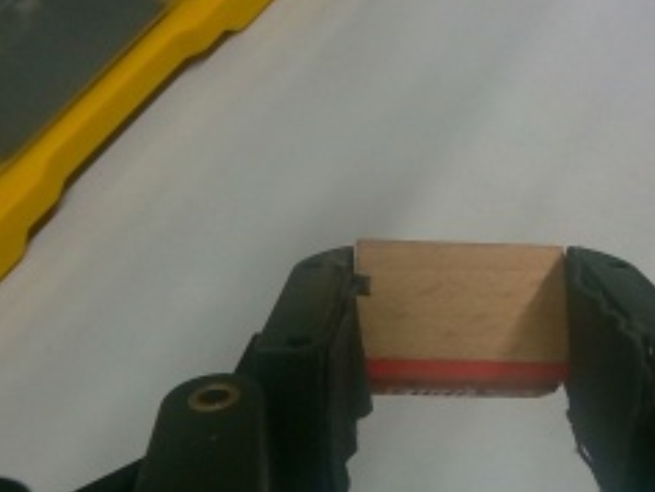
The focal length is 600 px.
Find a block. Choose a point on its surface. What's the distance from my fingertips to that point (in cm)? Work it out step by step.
Where the fingertips would meet: pixel (458, 314), depth ≈ 11.2 cm
Block: pixel (460, 310), depth ≈ 10.2 cm
Forward = object depth - fingertip depth = 10.2 - 11.2 = -1.0 cm
Right of the fingertips ≈ -0.1 cm
Down from the fingertips ≈ -0.1 cm
Distance = sqrt(forward^2 + right^2 + down^2) = sqrt((-1.0)^2 + (-0.1)^2 + (-0.1)^2) = 1.0 cm
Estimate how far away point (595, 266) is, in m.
0.097
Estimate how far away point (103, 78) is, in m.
0.245
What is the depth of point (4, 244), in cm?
22.6
